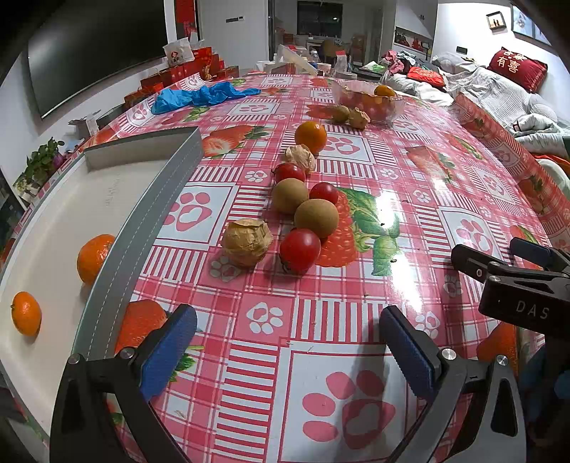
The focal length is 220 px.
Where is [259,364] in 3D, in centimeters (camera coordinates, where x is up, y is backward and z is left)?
(-6.1, -9.9, 1.4)

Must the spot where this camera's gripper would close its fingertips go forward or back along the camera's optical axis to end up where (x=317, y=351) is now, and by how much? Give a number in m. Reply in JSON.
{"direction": "back", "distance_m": 0.028}

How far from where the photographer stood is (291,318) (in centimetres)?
11.4

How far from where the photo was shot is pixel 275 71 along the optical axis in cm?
64.3

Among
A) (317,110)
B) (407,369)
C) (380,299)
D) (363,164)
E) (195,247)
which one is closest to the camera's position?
(407,369)

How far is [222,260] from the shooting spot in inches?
5.36

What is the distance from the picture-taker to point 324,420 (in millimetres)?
80

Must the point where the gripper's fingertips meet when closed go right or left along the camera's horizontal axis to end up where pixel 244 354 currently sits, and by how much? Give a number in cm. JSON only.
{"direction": "left", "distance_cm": 2.1}

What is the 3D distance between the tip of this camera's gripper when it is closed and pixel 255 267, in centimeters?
2.8

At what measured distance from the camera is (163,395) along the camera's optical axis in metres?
0.083

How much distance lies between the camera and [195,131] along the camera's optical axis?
18.0 cm

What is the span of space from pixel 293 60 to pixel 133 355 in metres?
0.893

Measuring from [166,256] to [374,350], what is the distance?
14.4cm

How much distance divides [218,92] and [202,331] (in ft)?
1.430

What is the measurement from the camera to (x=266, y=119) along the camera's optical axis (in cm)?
27.5

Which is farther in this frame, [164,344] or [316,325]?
[316,325]

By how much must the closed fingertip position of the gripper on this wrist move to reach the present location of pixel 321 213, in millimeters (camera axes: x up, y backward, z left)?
(53, -1, -21)

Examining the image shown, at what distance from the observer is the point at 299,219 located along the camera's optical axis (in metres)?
0.138

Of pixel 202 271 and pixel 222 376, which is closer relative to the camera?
pixel 222 376

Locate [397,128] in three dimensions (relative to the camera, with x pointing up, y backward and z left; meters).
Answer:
(0.181, -0.281, -0.173)

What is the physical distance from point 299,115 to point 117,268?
29.9 cm

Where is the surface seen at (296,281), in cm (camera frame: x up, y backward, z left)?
(-2.2, -12.8, -0.6)

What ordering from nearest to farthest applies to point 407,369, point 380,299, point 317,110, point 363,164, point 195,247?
point 407,369, point 380,299, point 195,247, point 363,164, point 317,110

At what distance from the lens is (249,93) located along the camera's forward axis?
0.376 m

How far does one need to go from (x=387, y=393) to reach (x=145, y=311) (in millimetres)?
148

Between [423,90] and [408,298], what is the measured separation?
1.968 m

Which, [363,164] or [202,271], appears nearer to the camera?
[202,271]
